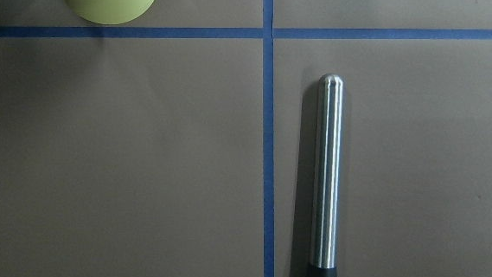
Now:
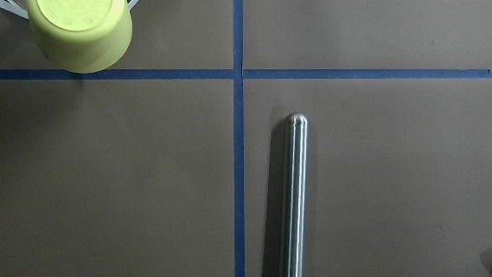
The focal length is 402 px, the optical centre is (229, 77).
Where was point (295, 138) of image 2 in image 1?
[329, 100]
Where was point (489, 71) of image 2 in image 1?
out of view
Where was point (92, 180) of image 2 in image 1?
[114, 144]
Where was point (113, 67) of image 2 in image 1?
[136, 22]
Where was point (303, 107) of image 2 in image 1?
[337, 69]
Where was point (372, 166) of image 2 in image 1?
[408, 131]
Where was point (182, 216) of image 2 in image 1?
[209, 182]
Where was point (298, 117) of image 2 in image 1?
[333, 78]
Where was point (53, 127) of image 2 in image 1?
[72, 88]
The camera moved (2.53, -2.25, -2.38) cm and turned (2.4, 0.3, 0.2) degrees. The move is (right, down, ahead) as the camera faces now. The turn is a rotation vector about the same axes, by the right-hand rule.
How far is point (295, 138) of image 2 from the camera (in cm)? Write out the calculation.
Same point in image 1: (329, 100)
Lens distortion: small
Without the rotation = (329, 100) rotated by (-2.4, -0.3, -0.2) degrees = (327, 117)
Parallax in x = 327 − 295 = 32 px
Pixels from centre = 327 − 229 = 98 px
Depth = (focal length × move right − pixels from centre × move ahead) / parallax = (402 × 2.53 − 98 × (-2.38)) / 32 = (1017.06 − (-233.24)) / 32 = 1250.3 / 32 = 39.1 cm
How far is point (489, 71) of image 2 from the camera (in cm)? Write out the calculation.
Same point in image 1: out of view, so can't triangulate
Depth ≈ 42.1 cm
